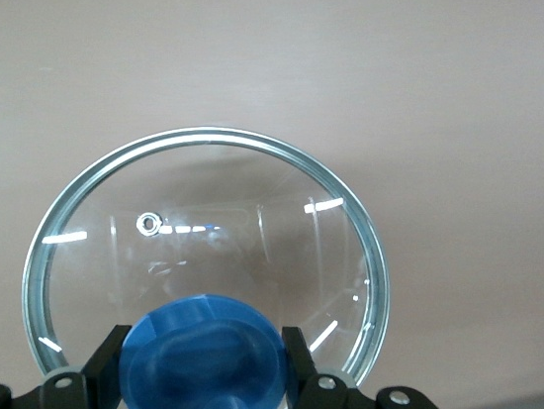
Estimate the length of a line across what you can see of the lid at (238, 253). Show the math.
Real size: about 17.2 cm
Edge pixels: (31, 247), (383, 258)
Apparent size = sqrt((383 - 31)^2 + (258 - 247)^2) = 352 px
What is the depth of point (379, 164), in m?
0.32
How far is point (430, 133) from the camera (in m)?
0.31
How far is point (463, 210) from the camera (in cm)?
32.1
